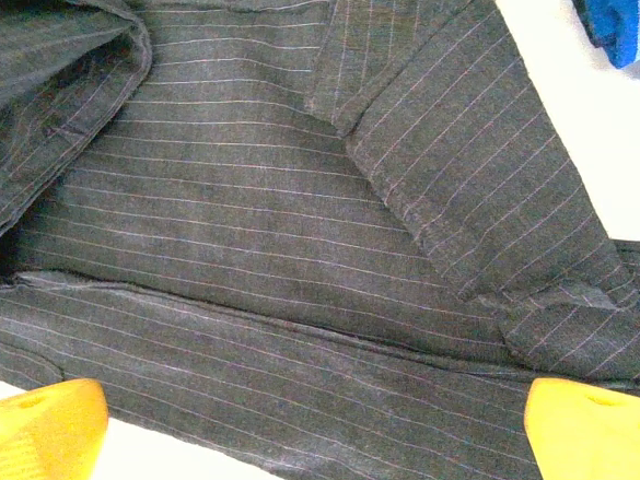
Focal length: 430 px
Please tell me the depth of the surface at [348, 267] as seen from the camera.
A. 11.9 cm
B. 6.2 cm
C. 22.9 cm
C. 22.9 cm
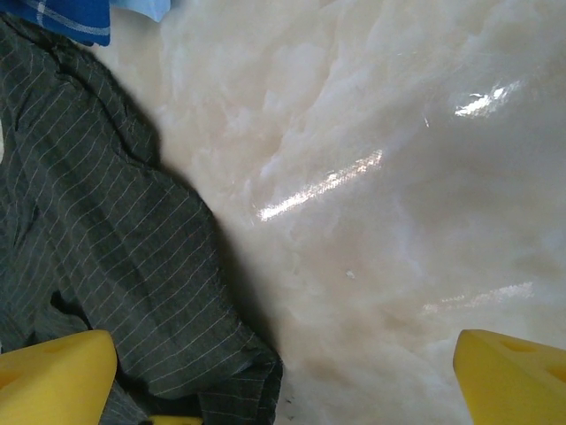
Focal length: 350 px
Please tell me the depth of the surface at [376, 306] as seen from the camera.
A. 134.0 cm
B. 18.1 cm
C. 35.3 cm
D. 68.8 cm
B. 18.1 cm
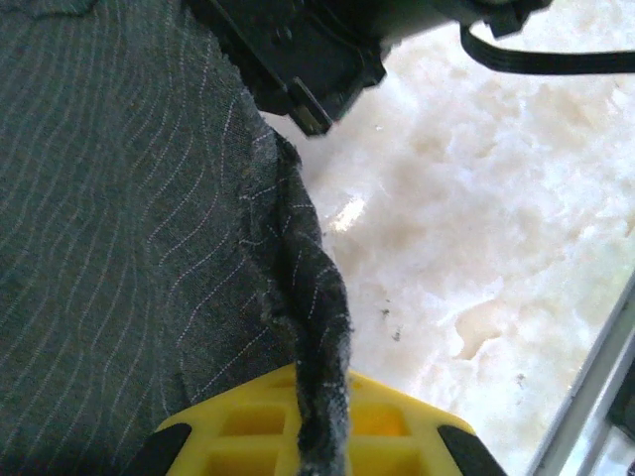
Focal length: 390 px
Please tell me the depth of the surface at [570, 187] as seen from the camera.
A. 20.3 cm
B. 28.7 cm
B. 28.7 cm
